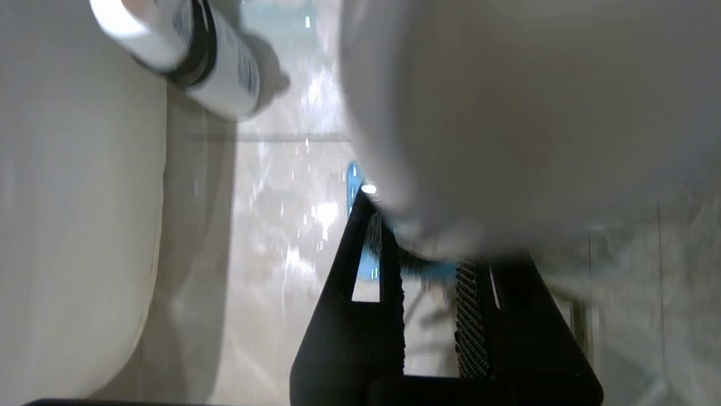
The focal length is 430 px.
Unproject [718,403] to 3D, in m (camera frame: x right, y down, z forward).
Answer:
(0.424, 0.237, 0.481)

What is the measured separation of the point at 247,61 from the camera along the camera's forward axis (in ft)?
1.540

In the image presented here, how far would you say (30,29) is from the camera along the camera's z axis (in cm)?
32.5

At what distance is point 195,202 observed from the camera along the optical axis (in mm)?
523

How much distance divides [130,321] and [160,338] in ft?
0.160

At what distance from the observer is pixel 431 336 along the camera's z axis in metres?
0.510

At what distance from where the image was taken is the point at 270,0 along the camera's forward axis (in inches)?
20.69

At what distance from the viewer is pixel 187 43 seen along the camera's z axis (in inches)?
13.35

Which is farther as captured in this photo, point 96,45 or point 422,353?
point 422,353

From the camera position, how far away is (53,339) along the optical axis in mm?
380

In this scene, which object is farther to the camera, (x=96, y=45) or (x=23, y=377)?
(x=96, y=45)

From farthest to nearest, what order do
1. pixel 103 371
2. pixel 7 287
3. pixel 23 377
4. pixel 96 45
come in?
pixel 103 371
pixel 96 45
pixel 23 377
pixel 7 287

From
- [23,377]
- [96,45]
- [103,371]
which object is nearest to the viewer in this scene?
[23,377]

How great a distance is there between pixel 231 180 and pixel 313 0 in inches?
9.57

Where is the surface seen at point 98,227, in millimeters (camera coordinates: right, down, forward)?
(-248, 23, 418)

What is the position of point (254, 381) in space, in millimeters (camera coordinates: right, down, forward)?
(-125, 212, 518)

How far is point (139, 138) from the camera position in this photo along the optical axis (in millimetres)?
475

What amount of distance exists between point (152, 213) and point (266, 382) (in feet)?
0.784

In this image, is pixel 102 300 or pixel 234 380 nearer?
pixel 102 300

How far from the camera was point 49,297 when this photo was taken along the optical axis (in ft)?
1.197

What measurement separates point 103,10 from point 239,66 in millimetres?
164

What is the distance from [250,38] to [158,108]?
138 millimetres

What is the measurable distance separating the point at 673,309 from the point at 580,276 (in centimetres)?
11.8
